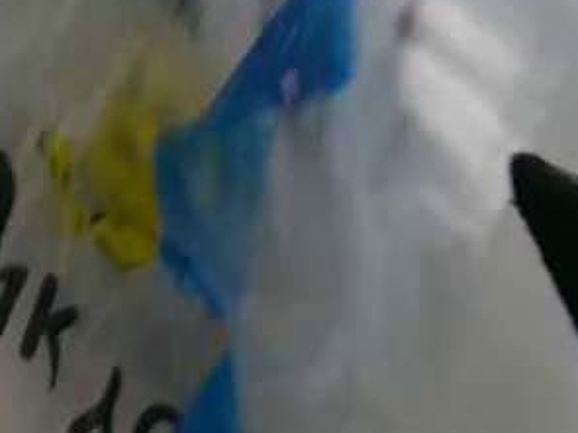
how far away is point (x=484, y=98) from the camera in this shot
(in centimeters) 25.2
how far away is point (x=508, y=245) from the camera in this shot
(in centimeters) 32.5
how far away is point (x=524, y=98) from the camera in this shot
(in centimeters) 25.2
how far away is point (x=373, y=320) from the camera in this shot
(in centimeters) 27.6
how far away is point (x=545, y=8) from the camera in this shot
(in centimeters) 29.0
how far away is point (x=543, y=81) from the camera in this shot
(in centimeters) 25.5
